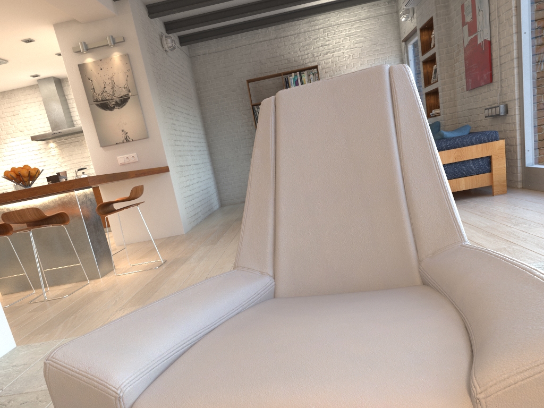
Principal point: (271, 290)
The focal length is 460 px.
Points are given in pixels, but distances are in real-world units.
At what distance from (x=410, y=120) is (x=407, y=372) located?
2.56 feet

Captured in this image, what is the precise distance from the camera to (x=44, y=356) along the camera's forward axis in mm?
2549

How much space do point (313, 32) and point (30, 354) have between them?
320 inches

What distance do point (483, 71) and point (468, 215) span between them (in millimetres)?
2227

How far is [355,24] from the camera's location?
8.48m

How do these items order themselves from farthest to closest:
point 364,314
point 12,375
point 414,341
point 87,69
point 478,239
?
1. point 87,69
2. point 478,239
3. point 12,375
4. point 364,314
5. point 414,341

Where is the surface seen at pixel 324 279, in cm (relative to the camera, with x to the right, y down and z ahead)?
(15, -3, 135)

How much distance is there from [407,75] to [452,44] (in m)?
5.76

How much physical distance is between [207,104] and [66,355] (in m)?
8.94

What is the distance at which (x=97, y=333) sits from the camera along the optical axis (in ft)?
3.36

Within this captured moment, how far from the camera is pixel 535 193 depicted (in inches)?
175

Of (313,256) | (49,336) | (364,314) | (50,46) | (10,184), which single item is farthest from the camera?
(10,184)

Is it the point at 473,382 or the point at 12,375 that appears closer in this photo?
the point at 473,382

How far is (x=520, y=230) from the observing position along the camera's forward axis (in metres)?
3.21

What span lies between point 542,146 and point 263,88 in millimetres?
5783

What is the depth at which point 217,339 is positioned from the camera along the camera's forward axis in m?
1.10

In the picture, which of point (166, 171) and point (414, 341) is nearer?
point (414, 341)

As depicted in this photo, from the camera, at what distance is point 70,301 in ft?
12.1

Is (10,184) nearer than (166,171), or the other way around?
(166,171)

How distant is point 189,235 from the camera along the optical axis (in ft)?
20.2

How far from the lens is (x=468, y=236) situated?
3321mm

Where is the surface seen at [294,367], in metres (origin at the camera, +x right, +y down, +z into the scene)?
(0.04, 0.14, 0.86)

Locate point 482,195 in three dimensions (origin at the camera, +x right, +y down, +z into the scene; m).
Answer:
(2.21, -0.99, 4.86)
